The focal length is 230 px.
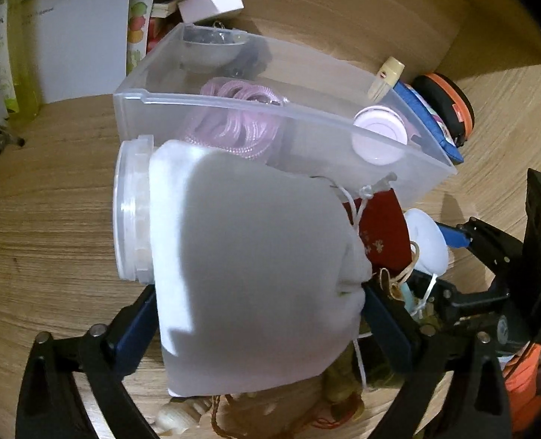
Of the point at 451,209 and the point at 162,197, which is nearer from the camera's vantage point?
the point at 162,197

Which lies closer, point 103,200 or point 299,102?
point 103,200

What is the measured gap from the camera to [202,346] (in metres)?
0.06

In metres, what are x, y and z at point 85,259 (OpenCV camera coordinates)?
(-0.109, 0.024, 0.102)

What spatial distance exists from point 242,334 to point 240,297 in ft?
0.04

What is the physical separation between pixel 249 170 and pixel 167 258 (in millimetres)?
37

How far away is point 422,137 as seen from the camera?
0.19 metres

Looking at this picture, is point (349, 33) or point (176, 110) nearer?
point (176, 110)

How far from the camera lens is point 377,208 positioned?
0.12m

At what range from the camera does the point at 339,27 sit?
26.5 cm

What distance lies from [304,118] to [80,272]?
0.15 m

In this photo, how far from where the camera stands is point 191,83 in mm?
212

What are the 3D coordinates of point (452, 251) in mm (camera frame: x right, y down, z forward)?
(221, 39, 213)

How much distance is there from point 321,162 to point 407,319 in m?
0.10

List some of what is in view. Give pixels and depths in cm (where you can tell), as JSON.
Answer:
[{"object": "clear plastic bin", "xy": [226, 102]}, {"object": "white cloth drawstring pouch", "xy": [256, 270], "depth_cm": 6.8}, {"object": "clear round lidded jar", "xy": [130, 210]}]

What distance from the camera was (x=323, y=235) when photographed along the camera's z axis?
0.07m

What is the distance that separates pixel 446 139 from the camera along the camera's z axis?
0.889ft

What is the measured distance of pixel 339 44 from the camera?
0.968ft
